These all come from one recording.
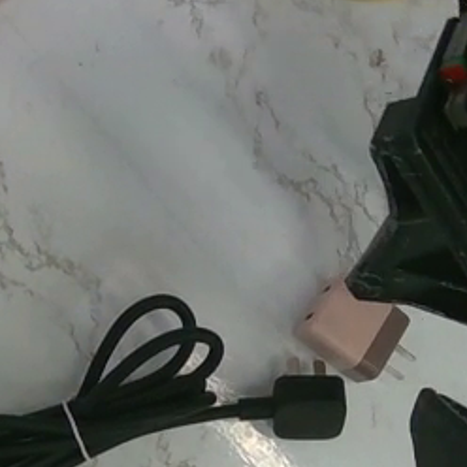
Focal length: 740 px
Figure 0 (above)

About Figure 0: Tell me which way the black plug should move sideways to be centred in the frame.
Left.

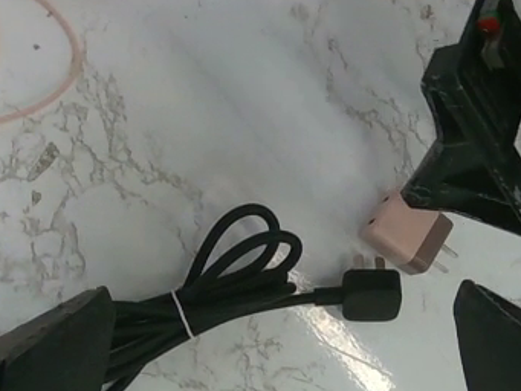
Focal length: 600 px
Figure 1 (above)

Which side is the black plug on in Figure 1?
Right.

